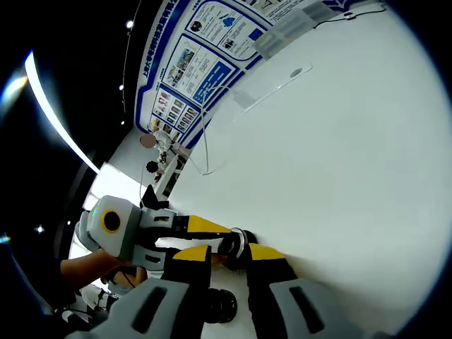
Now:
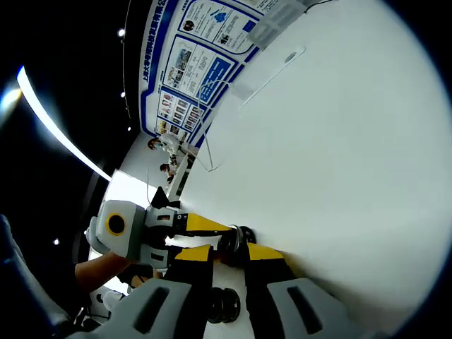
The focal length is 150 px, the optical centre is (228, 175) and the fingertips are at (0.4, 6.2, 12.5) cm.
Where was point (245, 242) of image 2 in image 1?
[246, 245]
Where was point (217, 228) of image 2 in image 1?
[219, 230]
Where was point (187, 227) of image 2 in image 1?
[188, 228]
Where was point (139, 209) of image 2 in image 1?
[135, 208]
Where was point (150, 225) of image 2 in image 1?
[146, 226]
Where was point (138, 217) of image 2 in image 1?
[133, 217]
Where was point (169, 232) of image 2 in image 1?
[167, 232]
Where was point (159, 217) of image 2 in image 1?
[156, 218]
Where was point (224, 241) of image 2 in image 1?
[225, 244]
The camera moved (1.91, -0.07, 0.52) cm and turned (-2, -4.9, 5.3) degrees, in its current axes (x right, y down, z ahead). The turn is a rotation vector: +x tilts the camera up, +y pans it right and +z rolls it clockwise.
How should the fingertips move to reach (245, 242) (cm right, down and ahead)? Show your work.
Same point in image 1: (246, 245)
Lens distortion: small
Without the rotation = (246, 245) rotated by (2, 4.9, -5.3) degrees = (265, 237)
Parallax in x = 265 - 245 = 20 px
Pixels from centre = 265 - 228 = 37 px
Depth = (focal length · move right - pixels from centre · move ahead) / parallax = (150 · 1.91 - 37 · 0.52) / 20 = (286.5 - 19.24) / 20 = 267.26 / 20 = 13.4 cm
Right of the camera ≈ 1.6 cm
Down from the camera ≈ 6.5 cm
Offset = (right, down, depth) - fingertips = (1.6, 6.5, 13.4) - (0.4, 6.2, 12.5) = (1.2, 0.3, 0.9) cm
Would closing now pinch that exact spot? maybe
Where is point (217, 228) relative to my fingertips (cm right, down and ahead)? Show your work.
Same point in image 1: (219, 230)
Lens distortion: small
Without the rotation = (219, 230) rotated by (2, 4.9, -5.3) degrees = (237, 224)
Parallax in x = 237 - 217 = 20 px
Pixels from centre = 237 - 228 = 9 px
Depth = (focal length · move right - pixels from centre · move ahead) / parallax = (150 · 1.91 - 9 · 0.52) / 20 = (286.5 - 4.68) / 20 = 281.82 / 20 = 14.1 cm
Right of the camera ≈ -1.2 cm
Down from the camera ≈ 5.3 cm
Offset = (right, down, depth) - fingertips = (-1.2, 5.3, 14.1) - (0.4, 6.2, 12.5) = (-1.6, -0.9, 1.6) cm
Would closing now pinch that exact spot? no
